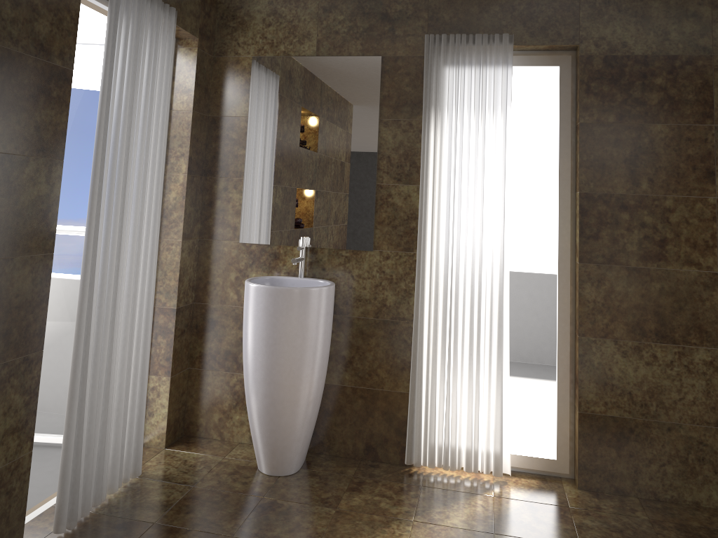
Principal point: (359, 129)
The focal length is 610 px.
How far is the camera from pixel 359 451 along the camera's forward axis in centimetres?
314

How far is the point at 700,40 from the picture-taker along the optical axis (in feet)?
10.0

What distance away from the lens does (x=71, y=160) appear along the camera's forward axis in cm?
336

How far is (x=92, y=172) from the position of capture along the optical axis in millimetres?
2481

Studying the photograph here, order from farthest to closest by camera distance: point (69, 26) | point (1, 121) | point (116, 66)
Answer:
1. point (116, 66)
2. point (69, 26)
3. point (1, 121)

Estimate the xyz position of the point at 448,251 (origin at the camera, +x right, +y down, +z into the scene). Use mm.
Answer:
(464, 630, 3142)

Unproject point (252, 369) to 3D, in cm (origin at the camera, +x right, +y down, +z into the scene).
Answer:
(-51, 115, 291)

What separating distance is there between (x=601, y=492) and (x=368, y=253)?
62.2 inches

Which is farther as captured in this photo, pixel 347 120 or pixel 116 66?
pixel 347 120

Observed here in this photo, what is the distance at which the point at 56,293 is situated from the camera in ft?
10.7

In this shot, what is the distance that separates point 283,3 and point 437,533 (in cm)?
273

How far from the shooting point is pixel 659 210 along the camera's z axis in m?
3.00

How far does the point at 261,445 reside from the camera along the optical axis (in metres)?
2.90

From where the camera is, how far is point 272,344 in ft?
9.40

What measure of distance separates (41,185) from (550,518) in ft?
8.28

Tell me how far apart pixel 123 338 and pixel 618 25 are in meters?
2.85

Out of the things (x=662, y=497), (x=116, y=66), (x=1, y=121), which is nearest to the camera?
(x=1, y=121)

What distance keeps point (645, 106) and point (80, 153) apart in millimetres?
3025

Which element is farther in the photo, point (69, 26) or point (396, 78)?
point (396, 78)

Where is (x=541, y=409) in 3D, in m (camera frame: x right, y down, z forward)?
(1.25, 1.92, 4.16)

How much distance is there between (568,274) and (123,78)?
2.38 m

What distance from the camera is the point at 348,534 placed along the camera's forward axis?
2418 millimetres

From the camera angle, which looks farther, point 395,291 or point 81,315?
point 395,291
